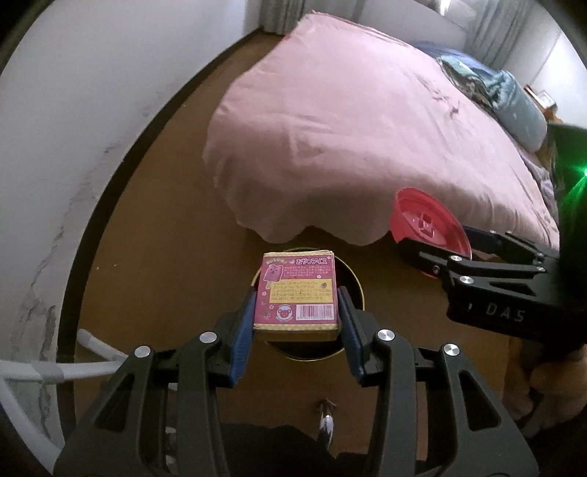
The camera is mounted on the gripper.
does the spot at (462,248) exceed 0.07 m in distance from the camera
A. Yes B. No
A.
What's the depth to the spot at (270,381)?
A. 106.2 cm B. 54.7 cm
B.
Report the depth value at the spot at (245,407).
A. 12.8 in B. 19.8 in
B.
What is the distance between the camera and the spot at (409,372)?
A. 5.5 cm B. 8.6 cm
A.
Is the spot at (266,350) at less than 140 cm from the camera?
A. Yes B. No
A.
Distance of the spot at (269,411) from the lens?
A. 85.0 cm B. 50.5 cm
B.
